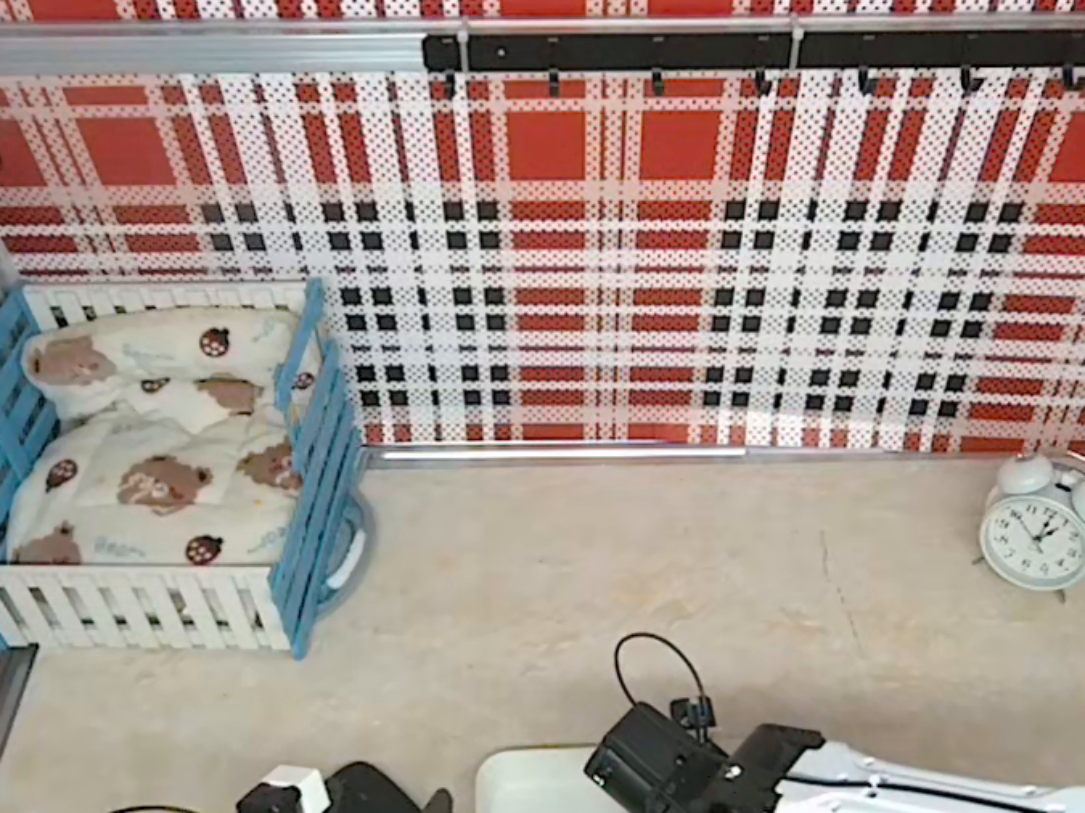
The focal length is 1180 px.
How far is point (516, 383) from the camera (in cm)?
124.2
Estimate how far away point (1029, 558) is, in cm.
110.4
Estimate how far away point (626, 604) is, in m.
1.12
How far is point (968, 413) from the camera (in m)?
1.25
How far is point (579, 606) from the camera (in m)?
1.12
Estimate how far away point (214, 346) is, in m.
1.09
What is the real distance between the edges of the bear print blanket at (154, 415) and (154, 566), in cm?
17.8
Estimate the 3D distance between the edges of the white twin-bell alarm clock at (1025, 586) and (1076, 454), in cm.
13.3
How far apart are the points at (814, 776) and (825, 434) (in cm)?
70.5
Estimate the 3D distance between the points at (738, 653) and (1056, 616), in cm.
30.8
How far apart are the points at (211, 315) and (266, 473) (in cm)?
15.6
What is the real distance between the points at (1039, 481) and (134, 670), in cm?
83.8
